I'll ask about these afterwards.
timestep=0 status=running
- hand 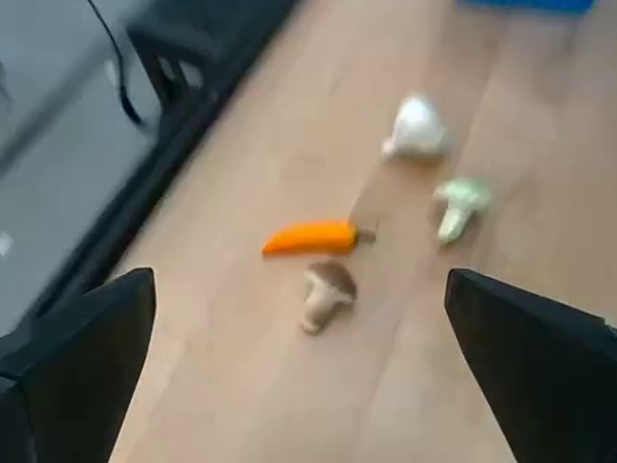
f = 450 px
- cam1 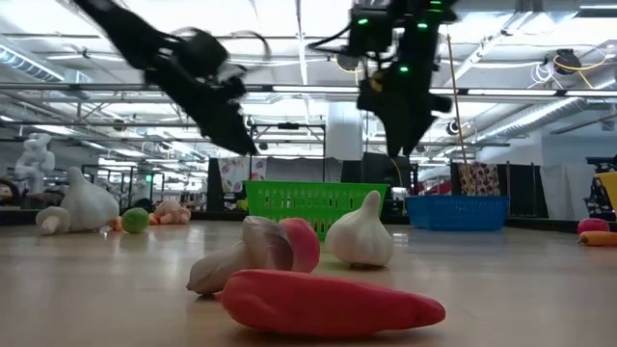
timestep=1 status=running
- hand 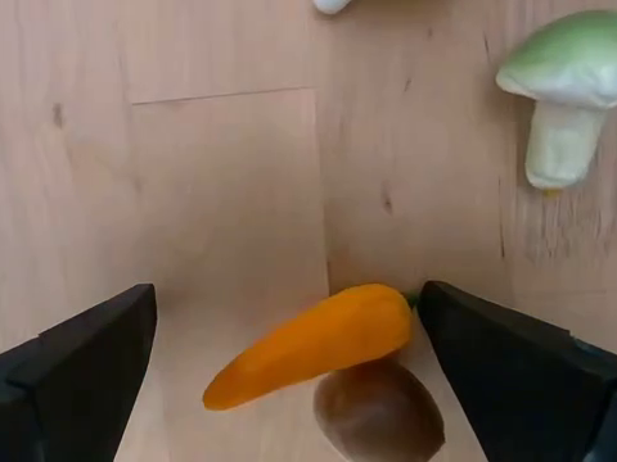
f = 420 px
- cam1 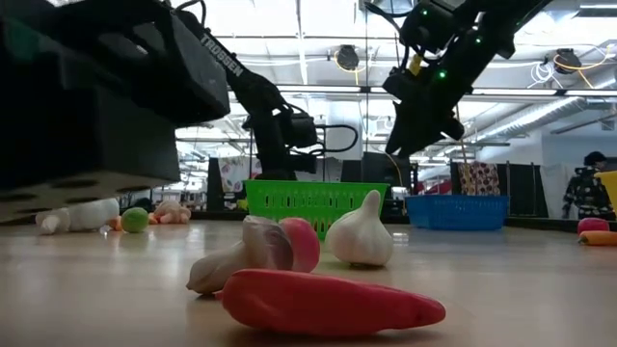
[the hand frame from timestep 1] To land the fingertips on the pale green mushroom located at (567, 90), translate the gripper 51 mm right, 54 mm up and 10 mm back.
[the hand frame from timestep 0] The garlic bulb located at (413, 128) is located 180 mm from the end effector's fingertips.
